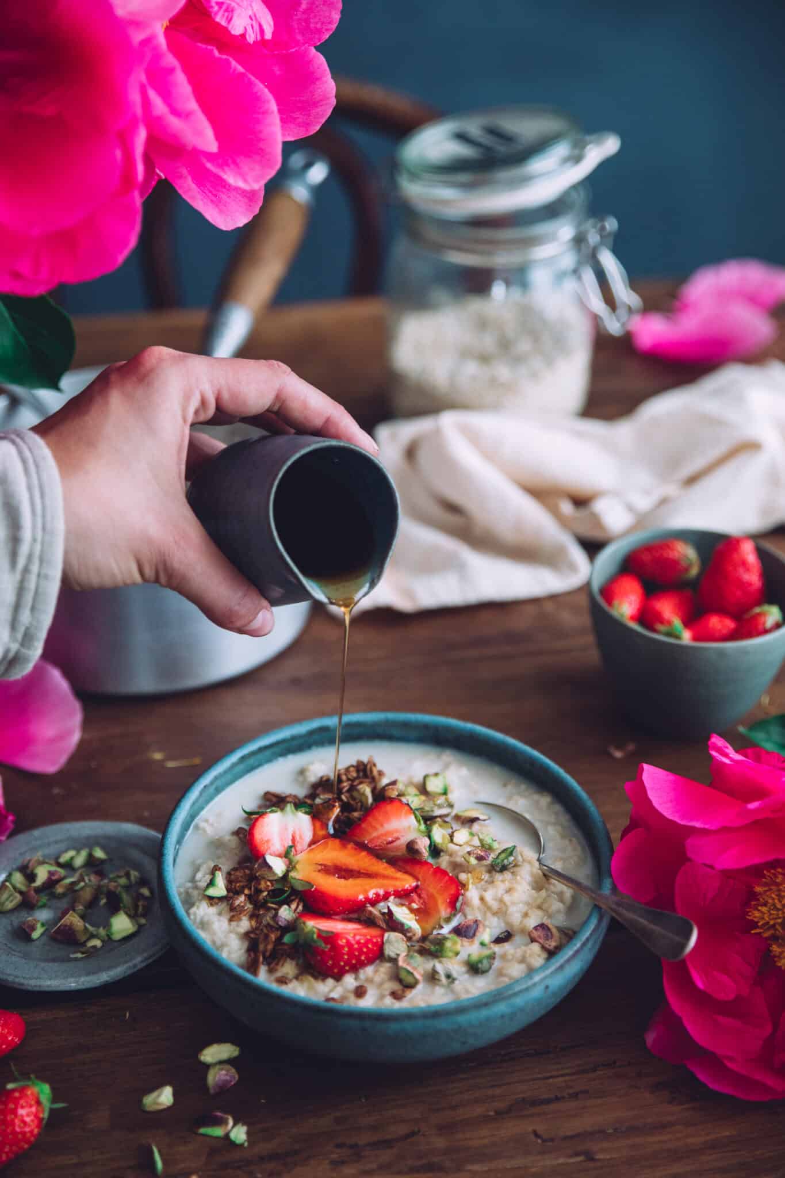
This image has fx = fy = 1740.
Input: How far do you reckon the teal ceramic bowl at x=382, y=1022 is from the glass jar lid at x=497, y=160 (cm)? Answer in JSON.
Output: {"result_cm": 51.1}
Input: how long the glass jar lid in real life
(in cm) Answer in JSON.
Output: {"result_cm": 12.2}
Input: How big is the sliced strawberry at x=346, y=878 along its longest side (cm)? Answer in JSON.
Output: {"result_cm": 4.7}
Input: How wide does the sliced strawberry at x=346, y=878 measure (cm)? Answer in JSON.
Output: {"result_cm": 2.7}
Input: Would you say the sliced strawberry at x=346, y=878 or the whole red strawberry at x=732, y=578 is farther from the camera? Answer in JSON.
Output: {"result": "whole red strawberry"}
